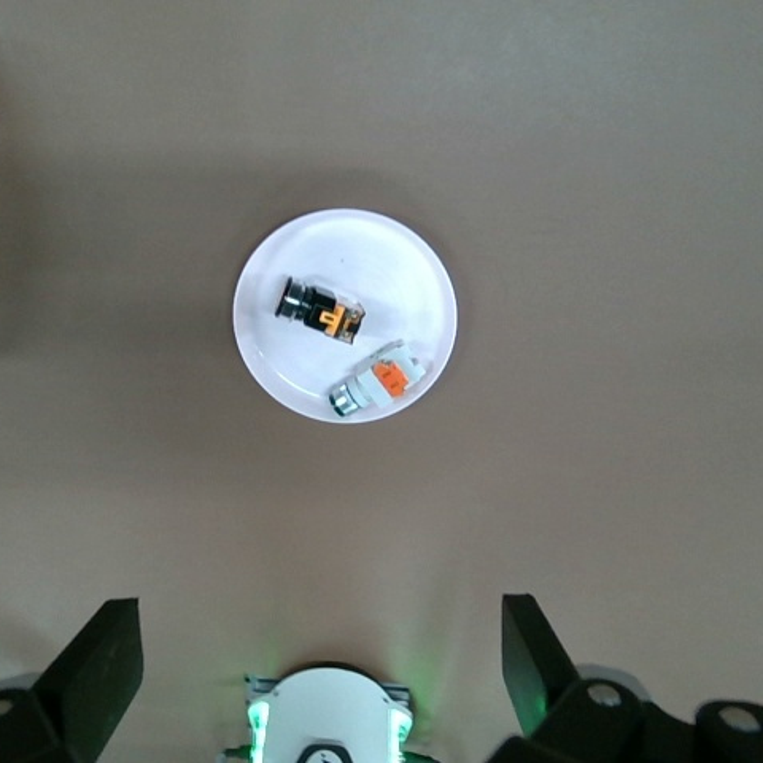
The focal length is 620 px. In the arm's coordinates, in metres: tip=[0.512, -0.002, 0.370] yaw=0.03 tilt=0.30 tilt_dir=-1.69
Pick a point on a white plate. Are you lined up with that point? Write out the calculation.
White plate: at (352, 253)
Where the gripper would land: (363, 276)
Offset right in the picture ≈ -0.009 m
Offset up in the picture ≈ 0.019 m
Picture right, in the arm's axes = (cos(yaw), sin(yaw)) = (cos(0.03), sin(0.03)) = (1.000, 0.030)
Picture up, in the arm's axes = (-sin(yaw), cos(yaw)) = (-0.030, 1.000)
Move = offset right × picture right + offset up × picture up = -0.009 × (1.000, 0.030) + 0.019 × (-0.030, 1.000) = (-0.010, 0.019) m
Target = tip + move = (0.512, -0.002) + (-0.010, 0.019) = (0.502, 0.017) m
Distance to move = √((-0.010)² + 0.019²) = 0.021 m
Lined up (within 0.02 m)? 0.021 ≥ 0.02, so no
